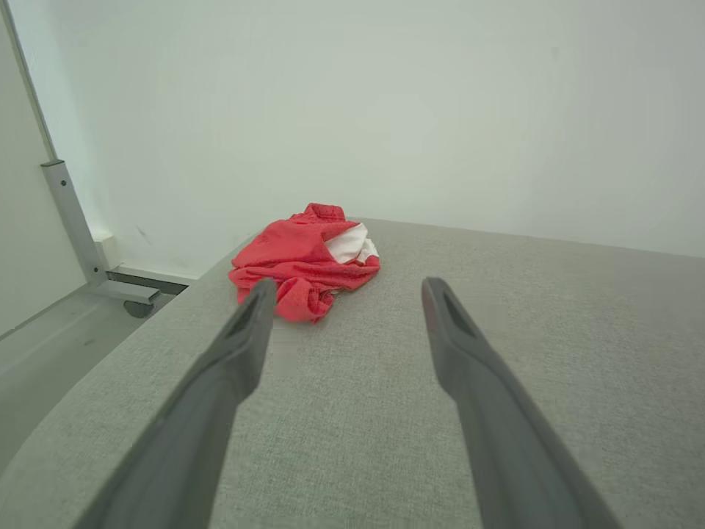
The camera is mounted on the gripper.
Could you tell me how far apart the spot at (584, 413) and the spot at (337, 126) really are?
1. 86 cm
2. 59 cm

2

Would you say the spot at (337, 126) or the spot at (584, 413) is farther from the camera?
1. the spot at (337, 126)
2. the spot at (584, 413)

1

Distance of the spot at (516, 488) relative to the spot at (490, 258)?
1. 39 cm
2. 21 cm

1

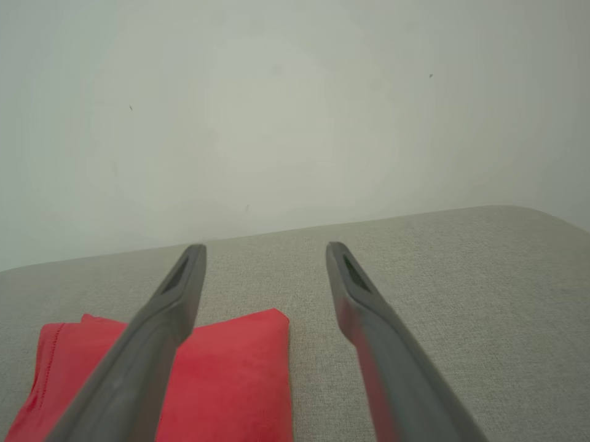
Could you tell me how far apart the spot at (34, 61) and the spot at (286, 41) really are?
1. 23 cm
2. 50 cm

2

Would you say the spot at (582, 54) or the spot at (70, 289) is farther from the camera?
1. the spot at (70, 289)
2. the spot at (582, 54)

2

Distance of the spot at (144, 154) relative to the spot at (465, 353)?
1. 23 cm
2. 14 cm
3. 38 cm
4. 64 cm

4

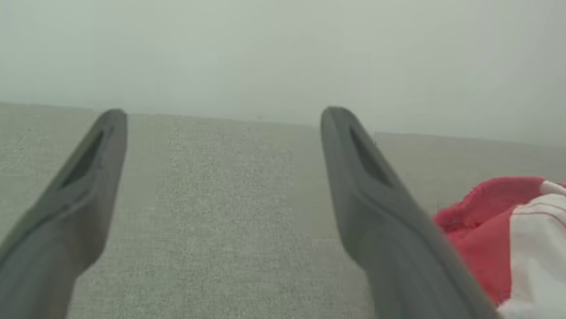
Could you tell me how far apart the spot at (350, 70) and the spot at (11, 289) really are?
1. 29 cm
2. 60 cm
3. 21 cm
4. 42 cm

2

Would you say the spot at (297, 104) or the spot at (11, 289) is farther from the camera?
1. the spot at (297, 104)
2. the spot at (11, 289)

1

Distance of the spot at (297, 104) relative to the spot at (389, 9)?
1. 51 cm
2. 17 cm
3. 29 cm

2

